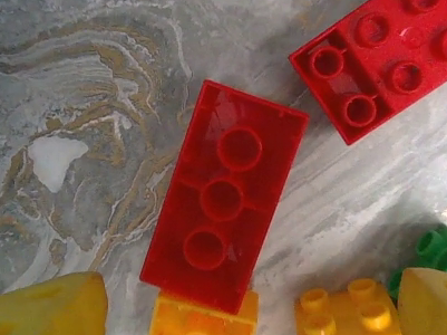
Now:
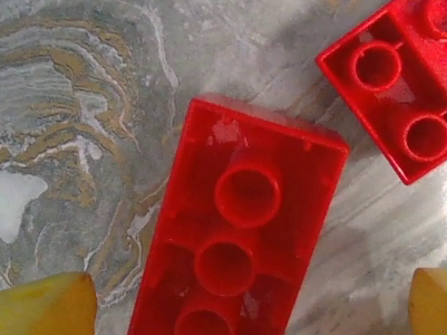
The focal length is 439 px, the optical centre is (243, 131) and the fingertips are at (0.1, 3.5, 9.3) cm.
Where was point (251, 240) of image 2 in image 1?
[240, 181]
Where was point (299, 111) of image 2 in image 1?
[278, 97]
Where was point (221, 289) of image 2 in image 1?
[218, 216]
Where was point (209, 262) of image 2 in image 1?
[210, 197]
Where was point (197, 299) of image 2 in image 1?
[200, 224]
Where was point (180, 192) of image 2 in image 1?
[192, 146]
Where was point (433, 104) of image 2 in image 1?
[365, 91]
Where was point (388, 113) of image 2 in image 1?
[335, 94]
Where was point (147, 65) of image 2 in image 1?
[169, 61]
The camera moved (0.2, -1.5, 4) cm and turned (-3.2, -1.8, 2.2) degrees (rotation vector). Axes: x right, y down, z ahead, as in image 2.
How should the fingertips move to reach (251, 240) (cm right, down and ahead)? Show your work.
Match in image 1: (240, 181)
Lens distortion: small
Without the rotation = (240, 181) rotated by (3.2, 1.8, -2.2) degrees = (255, 156)
Parallax in y = 156 - 240 = -84 px
Pixels from centre = 156 - 131 = 25 px
Depth = (focal length * move down - pixels from centre * move ahead) / parallax = (439 * (-1.5) - 25 * 4) / (-84) = (-658.5 - 100) / (-84) = -758.5 / (-84) = 9.0 cm
Right of the camera = (x - centre x) * depth / focal length = (251 - 243) * 9.0 / 439 = 0.2 cm
Down from the camera = (y - centre y) * depth / focal length = (240 - 131) * 9.0 / 439 = 2.2 cm
Offset = (right, down, depth) - fingertips = (0.2, 2.2, 9.0) - (0.1, 3.5, 9.3) = (0.1, -1.3, -0.3) cm
Between the fingers? maybe
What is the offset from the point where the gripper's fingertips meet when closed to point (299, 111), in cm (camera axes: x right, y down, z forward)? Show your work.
Match in image 1: (278, 97)
Lens distortion: small
Without the rotation = (278, 97) rotated by (3.2, 1.8, -2.2) degrees = (290, 70)
Parallax in y = 70 - 111 = -41 px
Pixels from centre = 70 - 131 = -61 px
Depth = (focal length * move down - pixels from centre * move ahead) / parallax = (439 * (-1.5) - (-61) * 4) / (-41) = (-658.5 - (-244)) / (-41) = -414.5 / (-41) = 10.1 cm
Right of the camera = (x - centre x) * depth / focal length = (299 - 243) * 10.1 / 439 = 1.3 cm
Down from the camera = (y - centre y) * depth / focal length = (111 - 131) * 10.1 / 439 = -0.5 cm
Offset = (right, down, depth) - fingertips = (1.3, -0.5, 10.1) - (0.1, 3.5, 9.3) = (1.2, -4.0, 0.8) cm
Between the fingers? no
